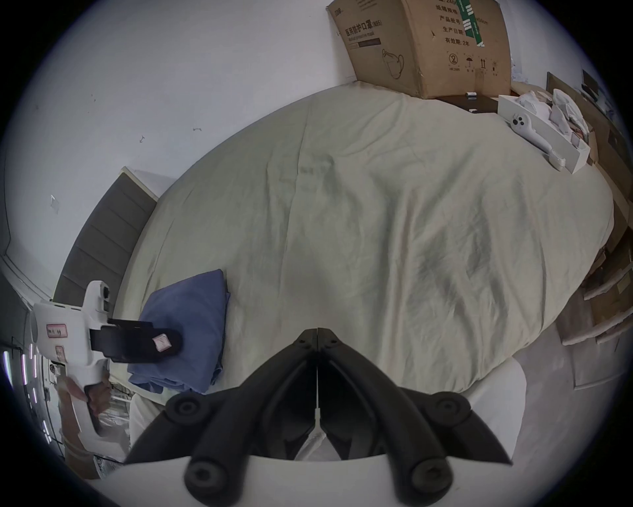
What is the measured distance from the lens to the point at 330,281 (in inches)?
8.10

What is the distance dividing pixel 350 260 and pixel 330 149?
262 mm

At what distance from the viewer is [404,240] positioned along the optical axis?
0.641ft

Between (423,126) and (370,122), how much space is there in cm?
12.6

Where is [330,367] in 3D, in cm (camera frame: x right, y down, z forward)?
(0.6, 5.1, 7.5)

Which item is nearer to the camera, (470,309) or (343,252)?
(470,309)

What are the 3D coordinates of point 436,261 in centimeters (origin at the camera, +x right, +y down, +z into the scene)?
(12.6, 0.8, 17.0)

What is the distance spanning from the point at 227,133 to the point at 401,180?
105.1cm

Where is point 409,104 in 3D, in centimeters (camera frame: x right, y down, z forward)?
(25.9, -41.2, 36.7)

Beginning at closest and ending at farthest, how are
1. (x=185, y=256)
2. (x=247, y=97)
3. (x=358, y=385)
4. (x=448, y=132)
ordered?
1. (x=358, y=385)
2. (x=448, y=132)
3. (x=185, y=256)
4. (x=247, y=97)

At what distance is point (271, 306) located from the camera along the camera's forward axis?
0.217m

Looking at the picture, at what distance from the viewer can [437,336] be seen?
0.137 m

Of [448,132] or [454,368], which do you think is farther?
[448,132]

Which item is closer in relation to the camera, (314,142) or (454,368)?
(454,368)

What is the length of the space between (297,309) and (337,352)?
0.130m

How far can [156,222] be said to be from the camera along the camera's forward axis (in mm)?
647

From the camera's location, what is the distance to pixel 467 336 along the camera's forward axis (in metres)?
0.124

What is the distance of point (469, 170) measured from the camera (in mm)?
205

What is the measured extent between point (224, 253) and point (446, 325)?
33.6 centimetres

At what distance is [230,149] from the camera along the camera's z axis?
0.672m

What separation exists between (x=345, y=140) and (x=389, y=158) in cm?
12.5

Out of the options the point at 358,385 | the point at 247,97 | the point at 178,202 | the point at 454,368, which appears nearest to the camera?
the point at 358,385

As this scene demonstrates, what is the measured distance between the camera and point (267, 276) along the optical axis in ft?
0.794
